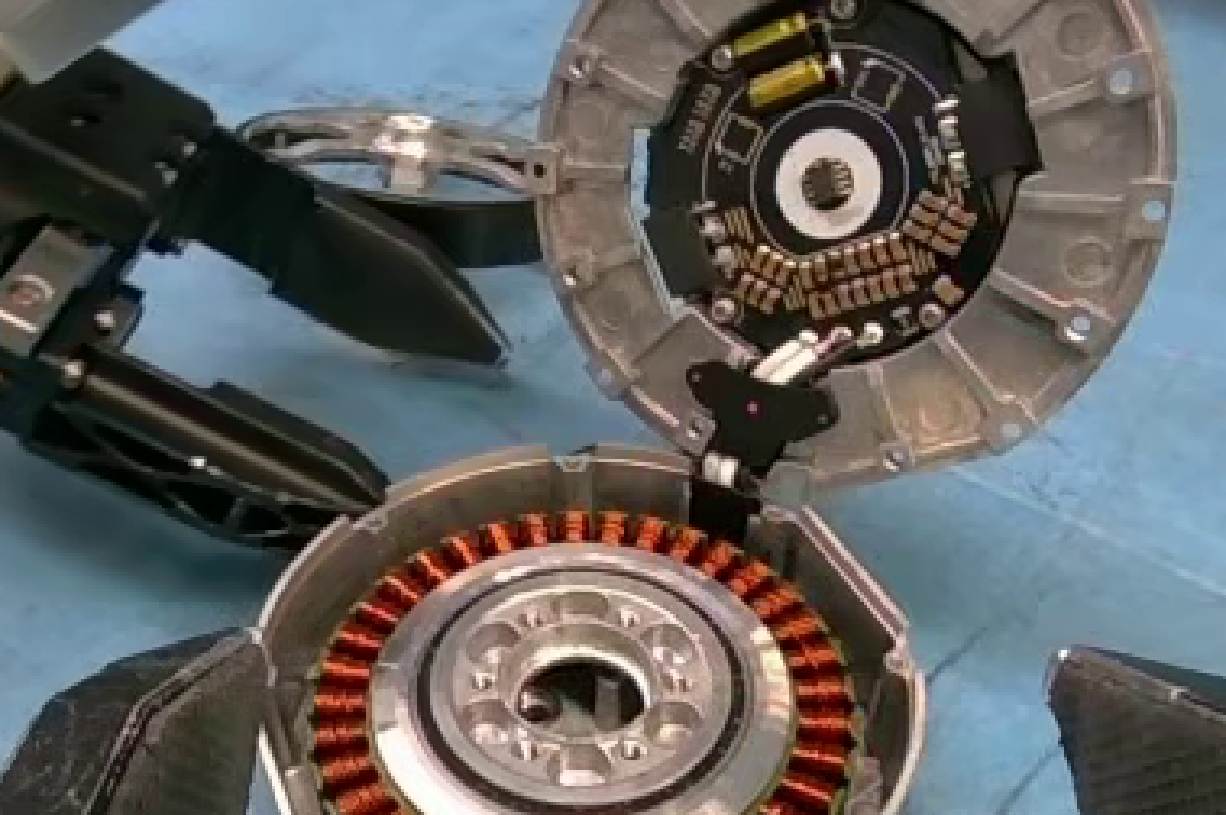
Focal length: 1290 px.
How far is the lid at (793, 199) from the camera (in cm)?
18.1
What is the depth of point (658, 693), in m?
0.181
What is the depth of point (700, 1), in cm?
18.6
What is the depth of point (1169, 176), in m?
0.164
